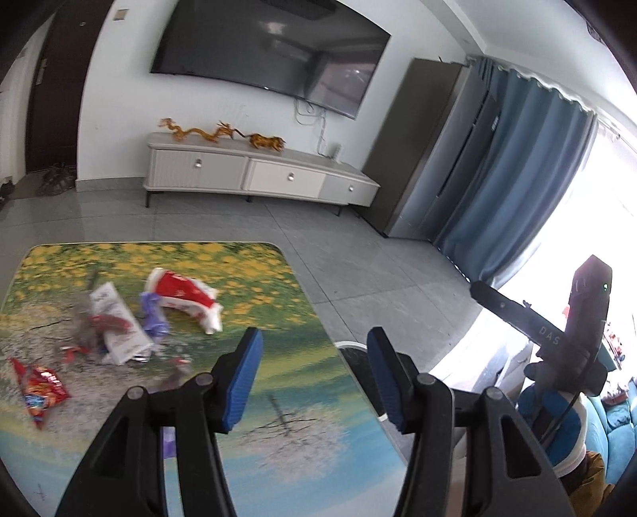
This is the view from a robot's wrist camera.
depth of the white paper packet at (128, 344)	0.212 m
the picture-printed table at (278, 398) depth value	0.276 m
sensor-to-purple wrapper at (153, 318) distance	0.260 m
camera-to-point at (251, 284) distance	0.422 m
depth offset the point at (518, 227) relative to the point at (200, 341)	1.355 m
